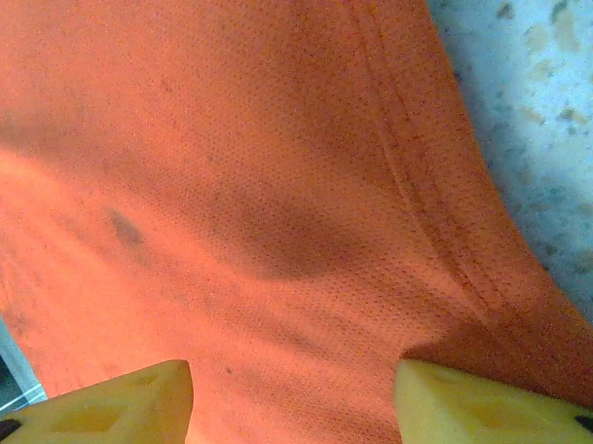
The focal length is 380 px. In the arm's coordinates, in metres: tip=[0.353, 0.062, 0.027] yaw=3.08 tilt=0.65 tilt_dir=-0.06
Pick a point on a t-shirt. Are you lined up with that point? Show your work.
T-shirt: at (266, 194)
Where the gripper would land if it went straight down: (326, 345)
Error right in the image ≈ -0.020 m
Error up in the image ≈ 0.039 m
Image right, in the arm's axes = (cos(yaw), sin(yaw)) = (cos(3.08), sin(3.08)) = (-0.998, 0.062)
Image up, in the arm's axes = (-sin(yaw), cos(yaw)) = (-0.062, -0.998)
Move = error right × image right + error up × image up = -0.020 × (-0.998, 0.062) + 0.039 × (-0.062, -0.998) = (0.018, -0.040) m
Target = tip + move = (0.353, 0.062) + (0.018, -0.040) = (0.371, 0.022) m
Length of the move = √(0.018² + (-0.040)²) = 0.044 m
Lined up (within 0.02 m)? 0.044 ≥ 0.02, so no
